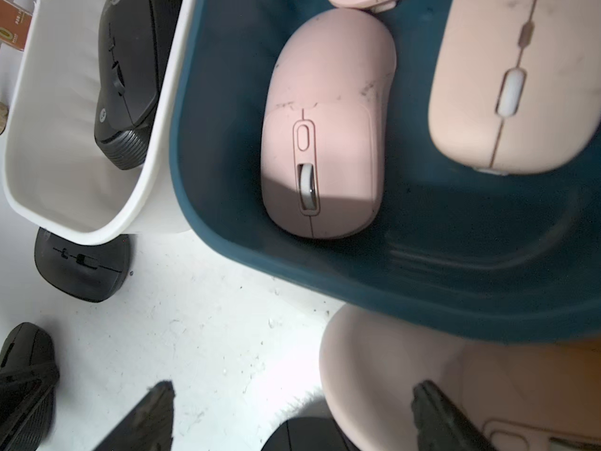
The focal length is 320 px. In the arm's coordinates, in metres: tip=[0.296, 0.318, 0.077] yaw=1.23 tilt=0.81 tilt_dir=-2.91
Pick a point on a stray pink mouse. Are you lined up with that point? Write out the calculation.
Stray pink mouse: at (530, 408)
Spot straight below the gripper: (340, 370)
Error right in the picture ≈ 0.061 m
Error up in the picture ≈ -0.002 m
Picture right, in the arm's axes = (cos(yaw), sin(yaw)) = (cos(1.23), sin(1.23)) = (0.334, 0.942)
Picture up, in the arm's axes = (-sin(yaw), cos(yaw)) = (-0.942, 0.334)
Move = error right · picture right + error up · picture up = 0.061 · (0.334, 0.942) + (-0.002) · (-0.942, 0.334) = (0.022, 0.057) m
Goal = tip + move = (0.296, 0.318) + (0.022, 0.057) = (0.318, 0.375) m
Distance to move = √(0.022² + 0.057²) = 0.061 m
Lined up (within 0.02 m)? 0.061 ≥ 0.02, so no
